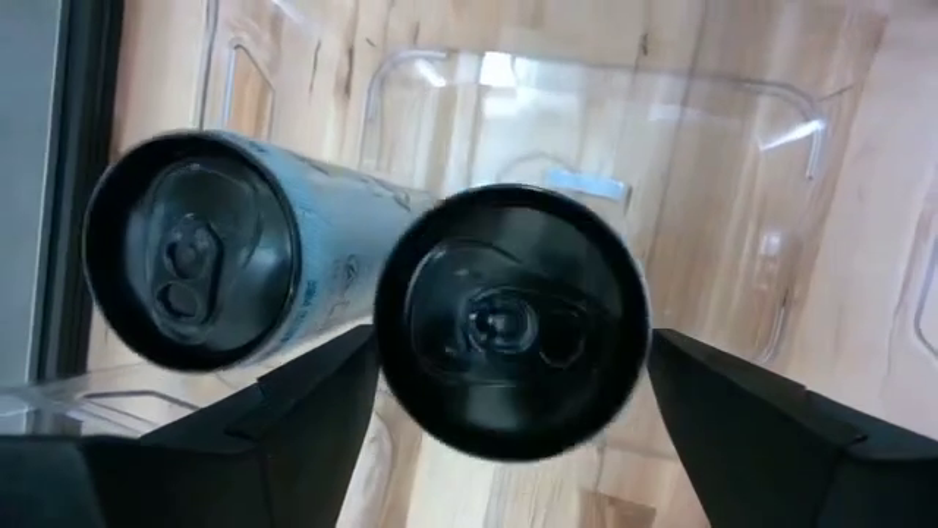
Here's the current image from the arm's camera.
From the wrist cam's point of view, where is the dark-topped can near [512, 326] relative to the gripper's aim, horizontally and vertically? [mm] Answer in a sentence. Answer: In its own frame, the gripper should go toward the dark-topped can near [512, 326] by 2 millimetres to the left and 8 millimetres up.
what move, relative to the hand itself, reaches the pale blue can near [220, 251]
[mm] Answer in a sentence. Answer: The displacement from the fingertips to the pale blue can near [220, 251] in the end-effector frame is 66 millimetres to the left, 23 millimetres up and 3 millimetres forward.
